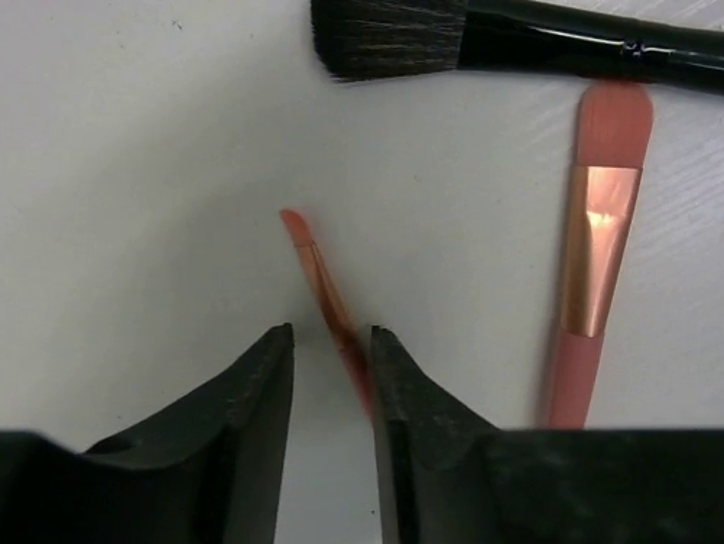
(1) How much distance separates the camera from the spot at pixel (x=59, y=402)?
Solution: 17.1 centimeters
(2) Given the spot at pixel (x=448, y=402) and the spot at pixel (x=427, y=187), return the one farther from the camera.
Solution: The spot at pixel (x=427, y=187)
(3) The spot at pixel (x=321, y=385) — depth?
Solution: 15.8 centimeters
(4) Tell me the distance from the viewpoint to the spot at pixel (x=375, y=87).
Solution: 12.7 centimeters
